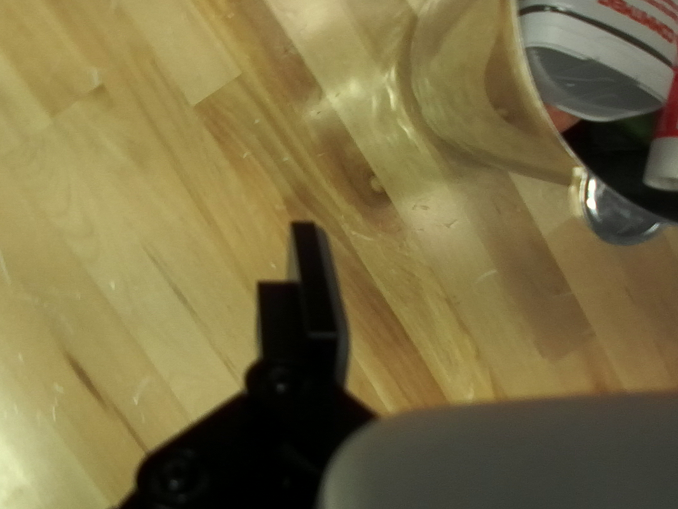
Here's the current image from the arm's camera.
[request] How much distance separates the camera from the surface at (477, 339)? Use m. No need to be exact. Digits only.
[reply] 0.45
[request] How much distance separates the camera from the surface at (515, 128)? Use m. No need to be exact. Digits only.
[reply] 0.28
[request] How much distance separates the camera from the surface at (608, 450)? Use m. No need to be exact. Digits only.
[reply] 0.08
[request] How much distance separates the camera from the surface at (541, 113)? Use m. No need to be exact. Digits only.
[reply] 0.24
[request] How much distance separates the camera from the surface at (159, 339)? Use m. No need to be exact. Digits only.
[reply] 0.39
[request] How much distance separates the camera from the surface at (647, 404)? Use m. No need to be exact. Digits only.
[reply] 0.08
